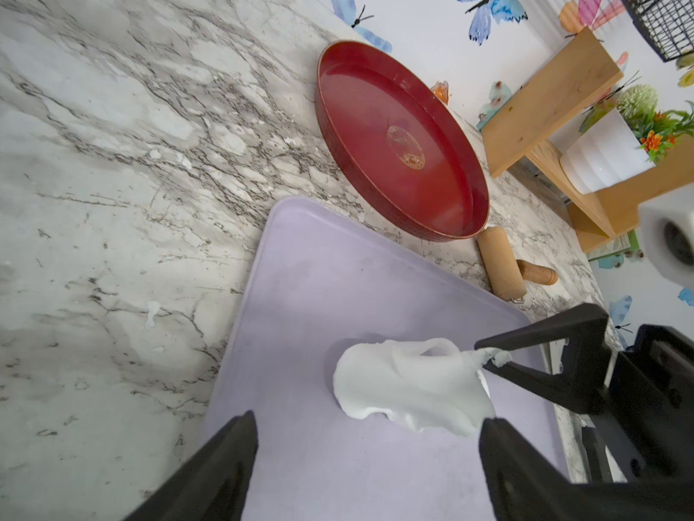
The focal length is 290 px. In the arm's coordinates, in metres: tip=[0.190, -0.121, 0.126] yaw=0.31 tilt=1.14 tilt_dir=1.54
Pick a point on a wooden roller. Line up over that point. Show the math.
Wooden roller: at (509, 272)
Spot straight below the gripper: (257, 445)
Gap right in the picture ≈ 0.284 m
Gap up in the picture ≈ 0.188 m
Picture right, in the arm's axes = (cos(yaw), sin(yaw)) = (cos(0.31), sin(0.31)) = (0.952, 0.305)
Picture up, in the arm's axes = (-sin(yaw), cos(yaw)) = (-0.305, 0.952)
Move = gap right * picture right + gap up * picture up = 0.284 * (0.952, 0.305) + 0.188 * (-0.305, 0.952) = (0.213, 0.266) m
Goal = tip + move = (0.190, -0.121) + (0.213, 0.266) = (0.403, 0.145) m
Distance to move = sqrt(0.213^2 + 0.266^2) = 0.341 m
Lined up to begin with (within 0.02 m)? 0.341 >= 0.02, so no
